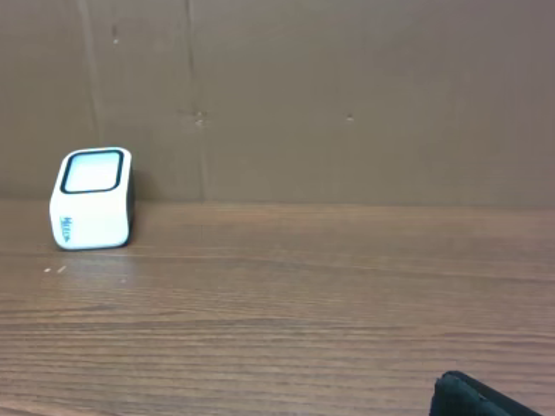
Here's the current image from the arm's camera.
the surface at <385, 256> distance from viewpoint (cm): 50.5
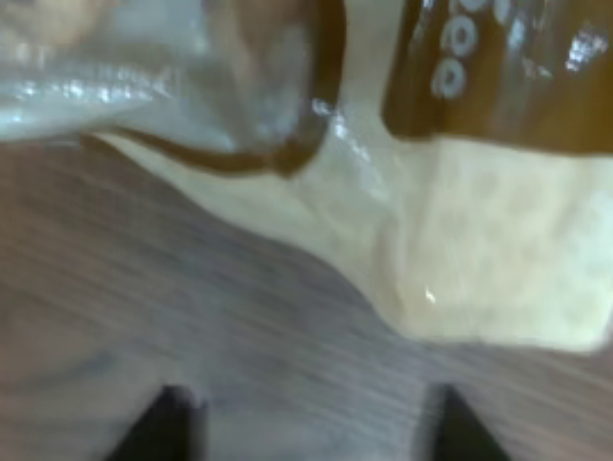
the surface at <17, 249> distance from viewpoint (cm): 18.1
